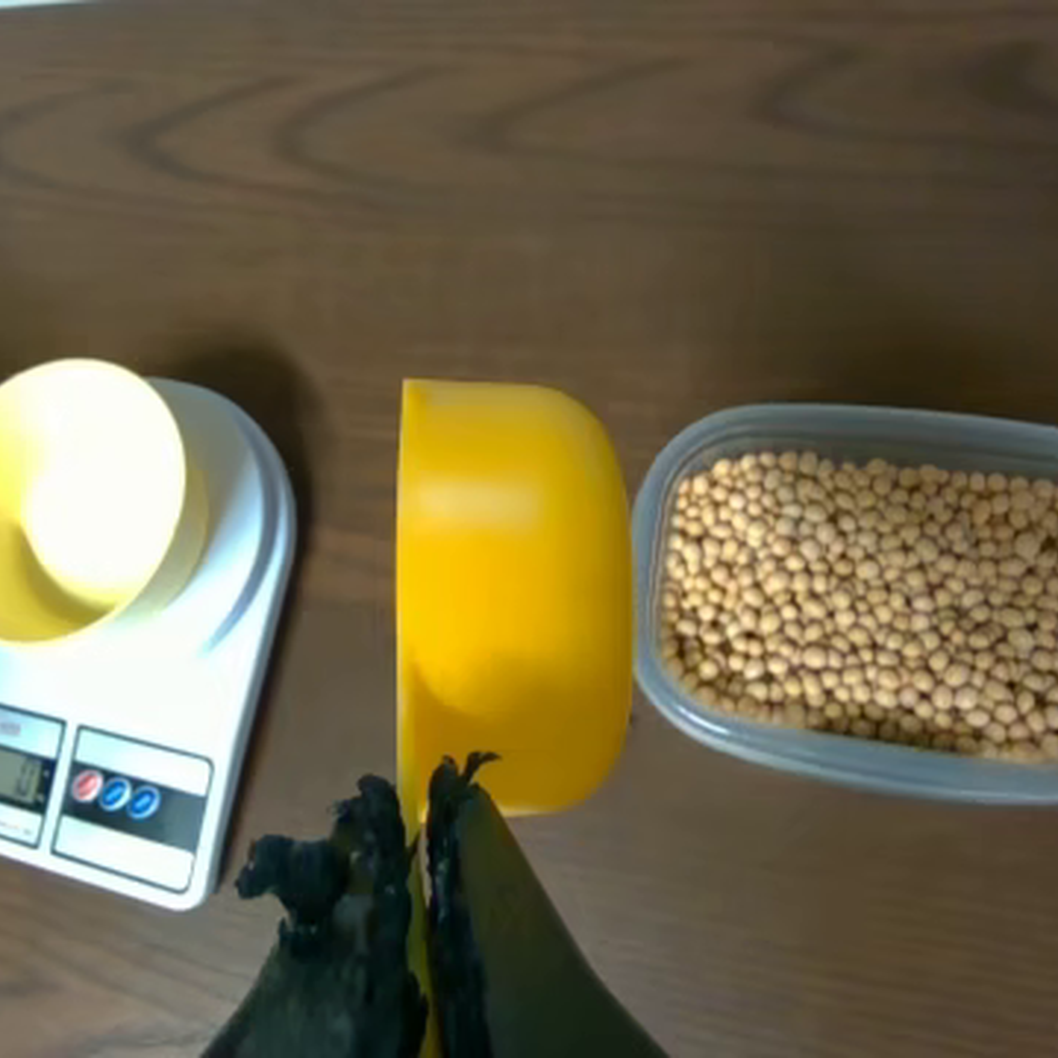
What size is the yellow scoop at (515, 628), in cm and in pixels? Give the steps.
True span: about 5.3 cm
Endpoints: (515, 386), (515, 812)
Span in the image = 812 - 386 = 426 px
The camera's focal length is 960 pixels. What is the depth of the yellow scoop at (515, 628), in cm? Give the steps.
Distance from the camera = focal length * true span / span in the image = 960 * 5.3 / 426 = 11.9 cm
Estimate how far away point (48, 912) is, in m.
0.412
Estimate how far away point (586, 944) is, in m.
0.354
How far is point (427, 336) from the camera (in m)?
0.448
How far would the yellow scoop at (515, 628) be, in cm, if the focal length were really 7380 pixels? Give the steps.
Distance from the camera = focal length * true span / span in the image = 7380 * 5.3 / 426 = 91.8 cm
